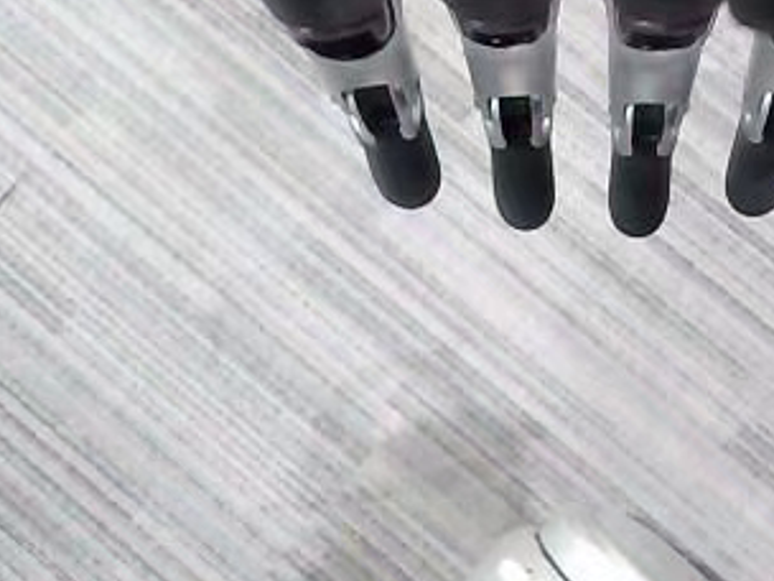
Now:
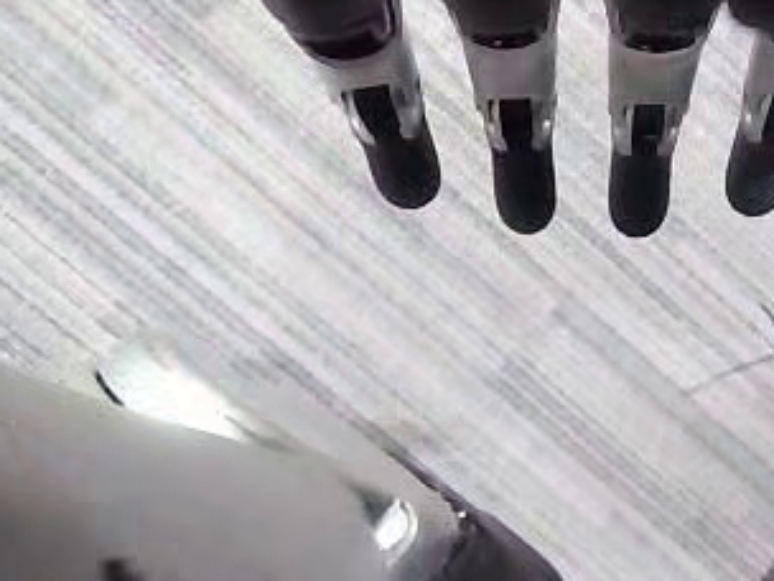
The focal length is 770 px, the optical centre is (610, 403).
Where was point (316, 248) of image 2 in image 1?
[566, 325]
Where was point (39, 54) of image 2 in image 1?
[334, 167]
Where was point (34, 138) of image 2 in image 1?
[332, 242]
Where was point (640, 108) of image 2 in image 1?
on the gripper
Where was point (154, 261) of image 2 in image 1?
[429, 345]
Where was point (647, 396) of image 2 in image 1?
out of view
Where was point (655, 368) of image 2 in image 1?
out of view
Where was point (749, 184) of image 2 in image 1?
on the gripper
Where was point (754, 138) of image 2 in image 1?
on the gripper
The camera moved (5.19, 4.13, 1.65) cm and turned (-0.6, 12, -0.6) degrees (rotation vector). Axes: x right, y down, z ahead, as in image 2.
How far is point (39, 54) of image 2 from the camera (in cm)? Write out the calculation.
In image 1: (334, 167)
Lens distortion: small
With the camera's turn undone = (334, 167) rotated by (0.6, -12, 0.6) degrees = (136, 128)
Shift in x = 136 - 39 = 97 px
Pixels from centre = 136 - 610 = -474 px
Depth = (focal length · move right - pixels from centre · move ahead) / shift = (770 · 5.19 - (-474) · 1.65) / 97 = (3996.3 - (-782.1)) / 97 = 4778.4 / 97 = 49.3 cm
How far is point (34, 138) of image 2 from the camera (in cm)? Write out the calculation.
In image 1: (332, 242)
Lens distortion: small
With the camera's turn undone = (332, 242) rotated by (0.6, -12, 0.6) degrees = (133, 212)
Shift in x = 133 - 34 = 99 px
Pixels from centre = 133 - 610 = -477 px
Depth = (focal length · move right - pixels from centre · move ahead) / shift = (770 · 5.19 - (-477) · 1.65) / 99 = (3996.3 - (-787.05)) / 99 = 4783.35 / 99 = 48.3 cm
